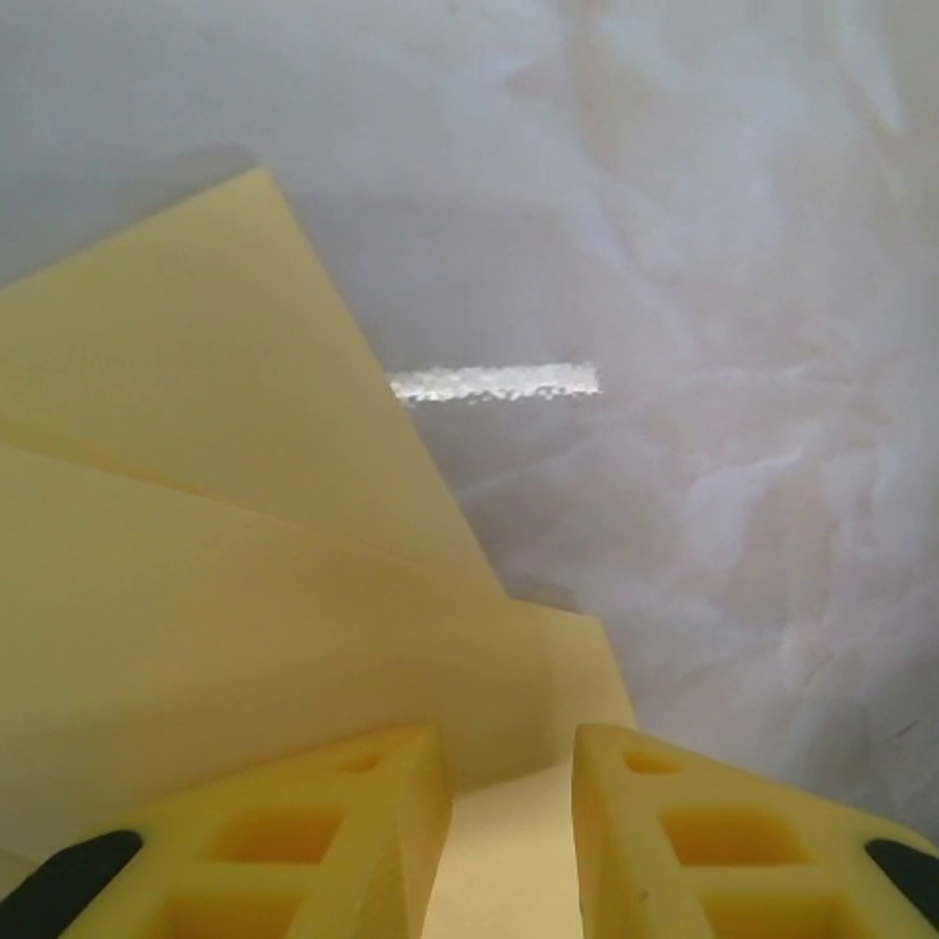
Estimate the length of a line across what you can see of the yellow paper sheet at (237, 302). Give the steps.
Physical size ≈ 3.1 cm
Edge pixels: (183, 486), (272, 184)
Size in the image = √((272 − 183)² + (486 − 184)²) = 315 px
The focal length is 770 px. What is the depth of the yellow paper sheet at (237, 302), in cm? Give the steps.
Depth = focal length × physical size ÷ size in the image = 770 × 3.1 ÷ 315 = 7.6 cm
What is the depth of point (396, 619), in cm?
8.7
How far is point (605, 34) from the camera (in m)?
0.088
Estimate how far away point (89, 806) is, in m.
0.076
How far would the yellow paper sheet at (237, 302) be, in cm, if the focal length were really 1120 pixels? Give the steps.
Depth = focal length × physical size ÷ size in the image = 1120 × 3.1 ÷ 315 = 11.0 cm
